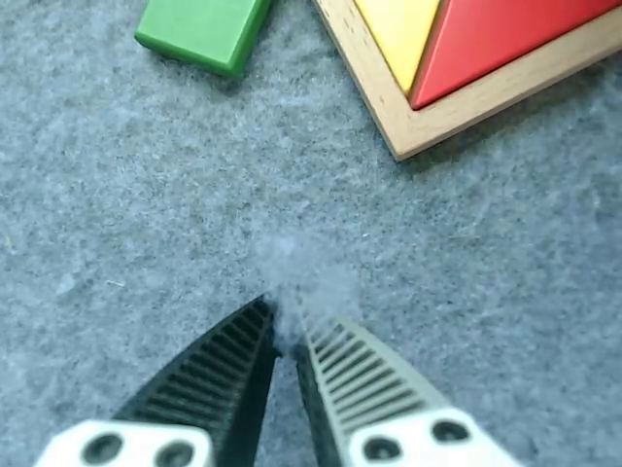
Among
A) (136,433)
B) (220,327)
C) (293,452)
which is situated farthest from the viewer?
(293,452)

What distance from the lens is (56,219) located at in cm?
14.5

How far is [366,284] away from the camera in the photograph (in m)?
0.129

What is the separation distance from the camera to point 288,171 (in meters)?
0.134

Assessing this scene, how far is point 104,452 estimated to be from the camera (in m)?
0.073

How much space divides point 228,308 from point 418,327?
0.186 ft

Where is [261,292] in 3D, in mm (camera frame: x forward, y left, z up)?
(133, 15, -18)

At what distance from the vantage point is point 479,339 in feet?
0.404

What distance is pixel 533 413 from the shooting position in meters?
0.120

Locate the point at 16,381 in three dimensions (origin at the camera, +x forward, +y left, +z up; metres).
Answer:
(0.143, 0.096, -0.048)

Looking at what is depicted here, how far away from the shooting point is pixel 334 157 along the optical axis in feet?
0.435

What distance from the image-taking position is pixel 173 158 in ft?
0.460

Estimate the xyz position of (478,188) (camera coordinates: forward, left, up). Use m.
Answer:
(0.126, -0.048, 0.013)

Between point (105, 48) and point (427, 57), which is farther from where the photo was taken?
point (105, 48)

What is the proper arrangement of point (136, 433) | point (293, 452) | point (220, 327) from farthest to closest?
1. point (293, 452)
2. point (220, 327)
3. point (136, 433)

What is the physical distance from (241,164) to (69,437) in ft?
0.284

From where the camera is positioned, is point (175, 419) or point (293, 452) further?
point (293, 452)

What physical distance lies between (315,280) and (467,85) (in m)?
0.068

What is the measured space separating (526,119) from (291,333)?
0.089 metres

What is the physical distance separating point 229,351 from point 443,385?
62 millimetres

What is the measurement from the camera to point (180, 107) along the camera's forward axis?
0.462ft

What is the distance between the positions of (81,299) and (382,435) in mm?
110
